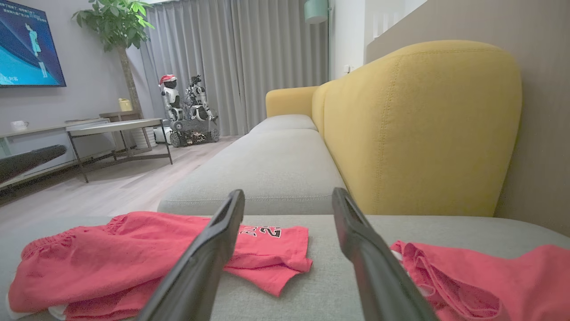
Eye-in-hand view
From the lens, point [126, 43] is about 271.3 cm away.
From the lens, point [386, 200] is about 50.6 cm away.
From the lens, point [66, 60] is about 221.4 cm away.
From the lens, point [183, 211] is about 58.9 cm away.
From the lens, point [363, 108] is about 53.8 cm away.
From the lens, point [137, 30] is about 265.7 cm away.
